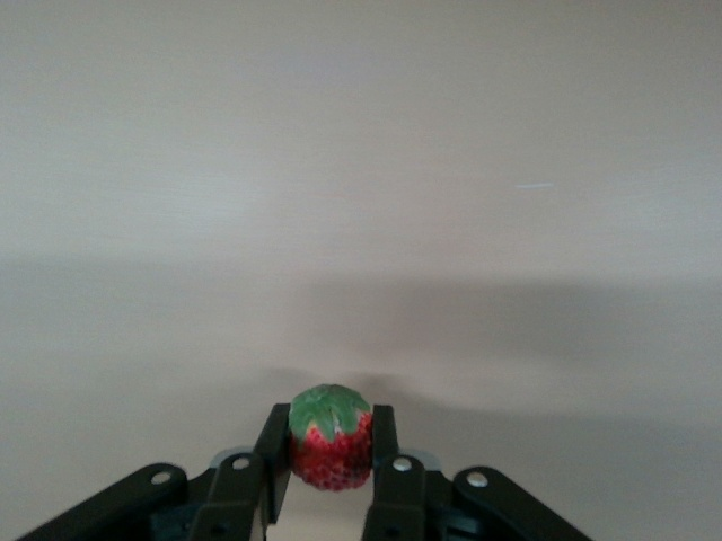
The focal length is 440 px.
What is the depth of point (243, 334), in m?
0.185
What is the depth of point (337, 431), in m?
0.135
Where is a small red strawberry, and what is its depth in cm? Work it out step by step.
Location: (329, 417)
Edge pixels: (330, 384), (330, 489)
Apparent size = 489 - 384 = 105 px
Actual size: about 3.2 cm
Distance = focal length * actual size / apparent size = 440 * 3.2 / 105 = 13.4 cm
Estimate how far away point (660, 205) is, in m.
0.169
